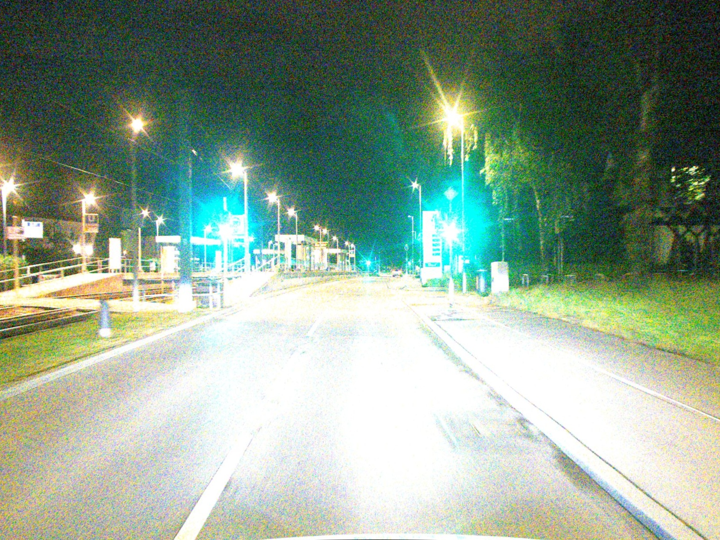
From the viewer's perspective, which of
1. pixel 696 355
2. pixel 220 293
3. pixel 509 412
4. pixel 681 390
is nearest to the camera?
pixel 509 412

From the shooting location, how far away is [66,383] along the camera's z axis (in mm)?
8843

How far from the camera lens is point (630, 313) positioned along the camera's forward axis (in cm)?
1364

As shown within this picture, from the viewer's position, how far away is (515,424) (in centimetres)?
697

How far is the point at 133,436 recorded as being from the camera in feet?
20.6

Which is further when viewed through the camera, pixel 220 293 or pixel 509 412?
pixel 220 293

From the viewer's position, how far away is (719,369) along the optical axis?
30.6ft

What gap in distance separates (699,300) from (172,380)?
9246 millimetres

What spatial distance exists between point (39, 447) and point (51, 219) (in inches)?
3188

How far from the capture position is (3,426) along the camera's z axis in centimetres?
658

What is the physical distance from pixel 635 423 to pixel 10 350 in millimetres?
9409

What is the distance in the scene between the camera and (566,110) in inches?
1271

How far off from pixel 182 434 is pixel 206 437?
0.71 ft

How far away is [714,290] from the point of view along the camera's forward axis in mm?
13239

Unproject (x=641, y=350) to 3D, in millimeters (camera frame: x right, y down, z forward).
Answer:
(4409, 1199, 11303)

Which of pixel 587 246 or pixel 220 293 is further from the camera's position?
pixel 587 246

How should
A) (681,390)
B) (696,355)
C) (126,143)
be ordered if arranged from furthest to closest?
(126,143) > (696,355) > (681,390)

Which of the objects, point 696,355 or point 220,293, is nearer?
point 696,355

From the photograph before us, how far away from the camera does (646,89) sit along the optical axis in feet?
52.7

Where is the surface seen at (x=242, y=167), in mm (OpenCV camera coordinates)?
(-4913, -4112, 30569)

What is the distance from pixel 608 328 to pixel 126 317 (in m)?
11.3

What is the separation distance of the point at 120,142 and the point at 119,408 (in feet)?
45.7

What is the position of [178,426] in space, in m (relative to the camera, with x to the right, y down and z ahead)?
(-1.63, 1.35, 6.60)
